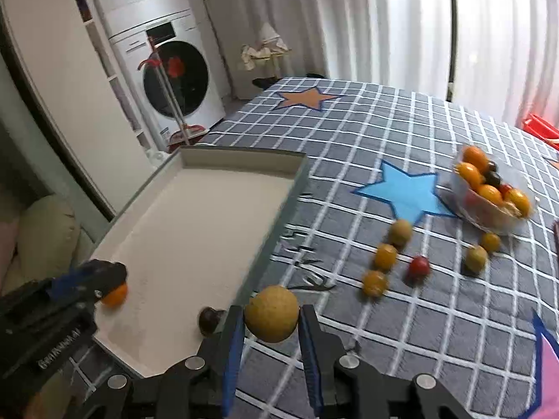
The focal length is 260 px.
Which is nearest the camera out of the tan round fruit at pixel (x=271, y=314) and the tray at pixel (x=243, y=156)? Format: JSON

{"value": "tan round fruit"}

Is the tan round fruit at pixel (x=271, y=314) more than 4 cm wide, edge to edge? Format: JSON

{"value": false}

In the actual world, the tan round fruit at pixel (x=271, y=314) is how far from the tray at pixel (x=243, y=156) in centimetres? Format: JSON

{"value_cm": 27.2}

